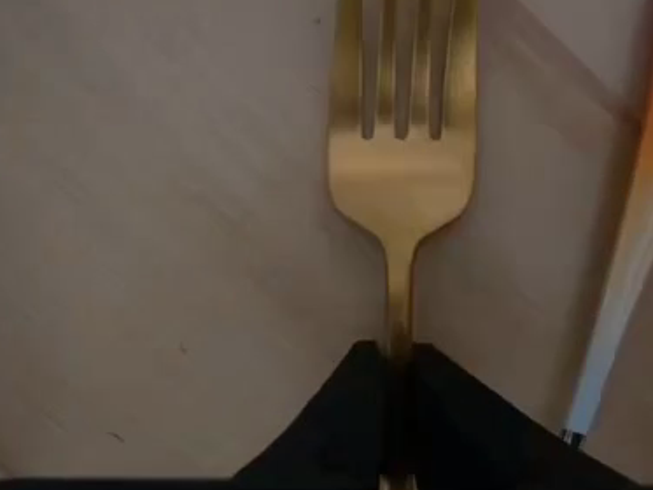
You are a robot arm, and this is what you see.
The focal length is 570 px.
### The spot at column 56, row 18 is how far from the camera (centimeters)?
Approx. 11.1cm.

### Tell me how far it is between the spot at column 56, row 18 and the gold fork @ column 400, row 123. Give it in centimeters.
Approx. 6.8cm.

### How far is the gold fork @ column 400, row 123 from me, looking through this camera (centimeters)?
Approx. 10.3cm.

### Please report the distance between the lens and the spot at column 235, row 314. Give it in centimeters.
Approx. 11.3cm.

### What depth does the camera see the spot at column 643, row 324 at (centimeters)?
Approx. 10.5cm.

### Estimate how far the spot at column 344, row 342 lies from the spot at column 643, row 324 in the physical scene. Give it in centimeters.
Approx. 5.8cm.

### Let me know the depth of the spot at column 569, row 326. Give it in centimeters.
Approx. 10.6cm.

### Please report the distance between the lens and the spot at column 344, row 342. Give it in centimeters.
Approx. 11.1cm.

